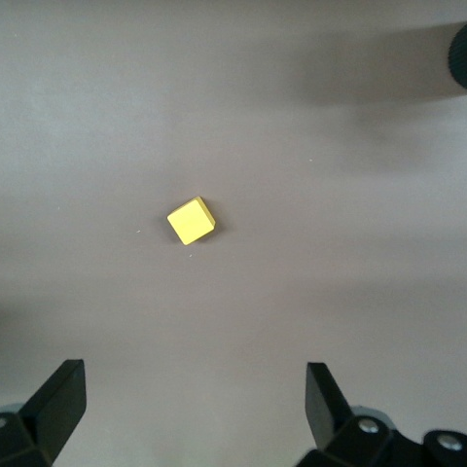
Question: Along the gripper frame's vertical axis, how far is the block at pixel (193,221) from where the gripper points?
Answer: 3.6 centimetres up

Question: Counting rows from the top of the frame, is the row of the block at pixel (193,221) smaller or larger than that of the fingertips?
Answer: smaller

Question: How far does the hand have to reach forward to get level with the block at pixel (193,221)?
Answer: 37.4 centimetres

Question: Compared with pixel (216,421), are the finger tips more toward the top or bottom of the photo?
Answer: top

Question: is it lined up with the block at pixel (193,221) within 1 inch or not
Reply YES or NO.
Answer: NO

